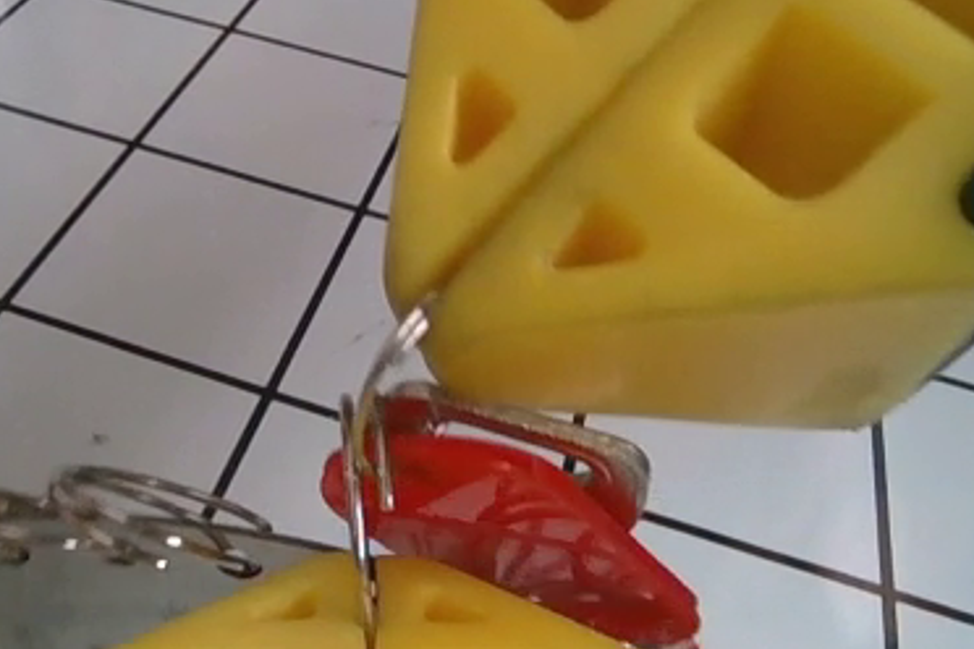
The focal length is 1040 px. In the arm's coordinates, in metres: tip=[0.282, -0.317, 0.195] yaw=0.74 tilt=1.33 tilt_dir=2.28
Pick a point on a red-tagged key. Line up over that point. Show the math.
Red-tagged key: pixel (483, 506)
Going straight down, the gripper lands at: (374, 607)
Error right in the picture ~ 0.009 m
Error up in the picture ~ 0.007 m
Picture right, in the arm's axes = (cos(yaw), sin(yaw)) = (cos(0.74), sin(0.74)) = (0.738, 0.674)
Picture up, in the arm's axes = (-sin(yaw), cos(yaw)) = (-0.674, 0.738)
Move = error right * picture right + error up * picture up = 0.009 * (0.738, 0.674) + 0.007 * (-0.674, 0.738) = (0.002, 0.011) m
Goal = tip + move = (0.282, -0.317) + (0.002, 0.011) = (0.284, -0.306) m
Distance to move = sqrt(0.002**2 + 0.011**2) = 0.011 m
Already lined up (within 0.02 m)? 0.011 < 0.02, so yes
